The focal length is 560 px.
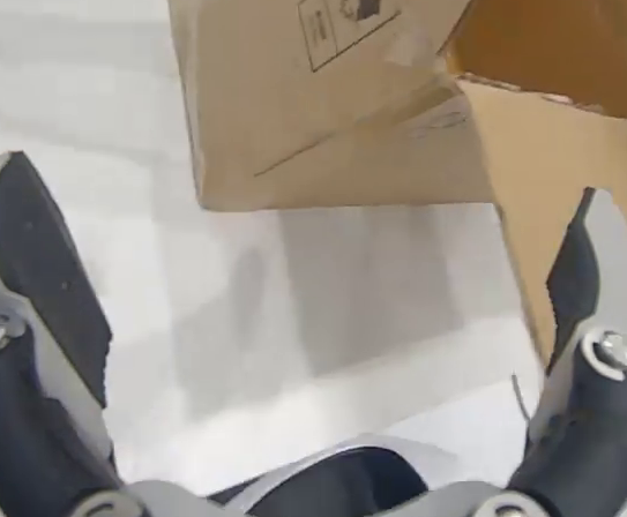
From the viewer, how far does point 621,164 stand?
0.836 ft

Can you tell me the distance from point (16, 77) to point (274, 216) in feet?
0.497

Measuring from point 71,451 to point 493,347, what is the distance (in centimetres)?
40.3

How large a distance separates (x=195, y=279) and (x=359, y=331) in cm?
11.4

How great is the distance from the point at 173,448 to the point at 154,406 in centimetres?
2.1

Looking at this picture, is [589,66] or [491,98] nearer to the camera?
[491,98]

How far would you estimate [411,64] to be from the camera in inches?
6.93

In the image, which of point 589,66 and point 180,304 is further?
point 589,66

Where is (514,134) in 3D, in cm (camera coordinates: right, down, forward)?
(7.1, -4.3, 18.9)

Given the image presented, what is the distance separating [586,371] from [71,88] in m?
0.254

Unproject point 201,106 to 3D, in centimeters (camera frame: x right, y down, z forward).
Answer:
(-5.7, -7.7, 27.3)

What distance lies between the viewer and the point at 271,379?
0.981 feet

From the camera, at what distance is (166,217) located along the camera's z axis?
0.278m

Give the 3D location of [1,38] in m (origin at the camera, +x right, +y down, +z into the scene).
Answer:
(-0.145, -0.101, 0.239)

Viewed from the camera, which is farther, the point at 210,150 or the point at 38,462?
the point at 210,150

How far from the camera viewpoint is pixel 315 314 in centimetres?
32.7

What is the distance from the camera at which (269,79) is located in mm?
231

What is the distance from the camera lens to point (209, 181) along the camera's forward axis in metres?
0.277

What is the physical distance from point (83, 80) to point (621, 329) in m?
0.256

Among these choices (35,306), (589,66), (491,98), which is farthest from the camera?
(589,66)

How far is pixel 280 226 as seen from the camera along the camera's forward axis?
1.060 feet

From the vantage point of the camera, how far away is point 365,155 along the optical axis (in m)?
0.239

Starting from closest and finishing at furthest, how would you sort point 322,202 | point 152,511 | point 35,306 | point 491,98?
point 152,511 → point 35,306 → point 491,98 → point 322,202
